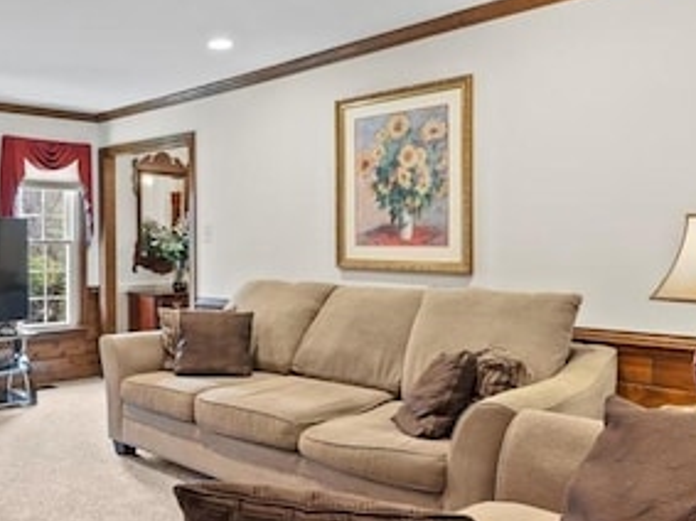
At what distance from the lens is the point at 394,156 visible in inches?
176

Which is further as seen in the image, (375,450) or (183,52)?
(183,52)

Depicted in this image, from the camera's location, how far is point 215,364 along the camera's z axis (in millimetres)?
4088

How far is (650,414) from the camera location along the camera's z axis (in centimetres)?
205

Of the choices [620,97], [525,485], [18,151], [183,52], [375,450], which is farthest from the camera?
[18,151]

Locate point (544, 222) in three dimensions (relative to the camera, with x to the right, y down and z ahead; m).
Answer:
(0.90, -0.19, 3.96)

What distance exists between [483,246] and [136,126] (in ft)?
10.8

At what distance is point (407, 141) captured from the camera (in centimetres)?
441

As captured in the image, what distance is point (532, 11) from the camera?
393cm

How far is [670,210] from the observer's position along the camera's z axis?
359 centimetres

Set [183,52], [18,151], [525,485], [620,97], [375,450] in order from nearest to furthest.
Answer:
[525,485]
[375,450]
[620,97]
[183,52]
[18,151]

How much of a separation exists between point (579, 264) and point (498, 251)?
0.40m

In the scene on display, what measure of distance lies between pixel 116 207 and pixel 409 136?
3.21 meters

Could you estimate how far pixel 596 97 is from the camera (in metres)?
3.76

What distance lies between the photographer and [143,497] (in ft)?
11.5

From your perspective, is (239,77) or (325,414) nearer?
(325,414)

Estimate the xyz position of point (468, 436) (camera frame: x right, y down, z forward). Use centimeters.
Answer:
(35, 55, 253)

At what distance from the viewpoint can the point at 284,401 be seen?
137 inches

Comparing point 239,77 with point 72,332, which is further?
point 72,332

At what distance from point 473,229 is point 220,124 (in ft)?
7.23

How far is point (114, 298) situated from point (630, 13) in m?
4.60

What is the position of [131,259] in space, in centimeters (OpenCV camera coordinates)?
(-202, -1, 677)

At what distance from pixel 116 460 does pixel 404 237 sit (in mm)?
2042
